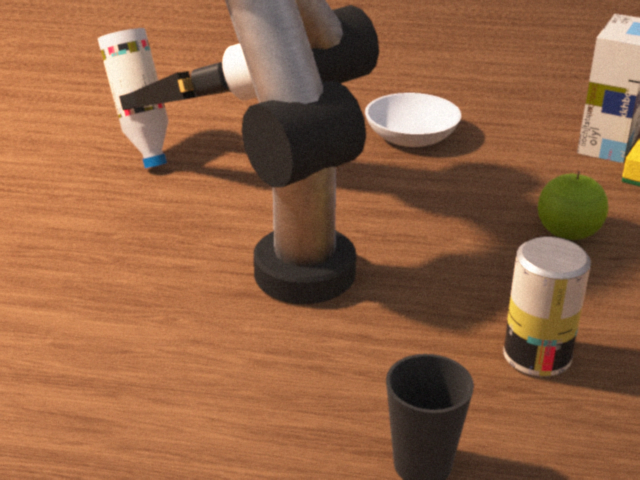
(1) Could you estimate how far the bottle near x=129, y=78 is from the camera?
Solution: roughly 1.18 m
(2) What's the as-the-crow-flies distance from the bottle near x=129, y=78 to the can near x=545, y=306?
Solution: roughly 0.62 m
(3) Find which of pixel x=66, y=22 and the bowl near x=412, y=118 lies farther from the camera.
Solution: pixel x=66, y=22
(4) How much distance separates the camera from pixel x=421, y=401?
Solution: roughly 0.79 m
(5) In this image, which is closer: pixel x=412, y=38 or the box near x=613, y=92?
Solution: the box near x=613, y=92
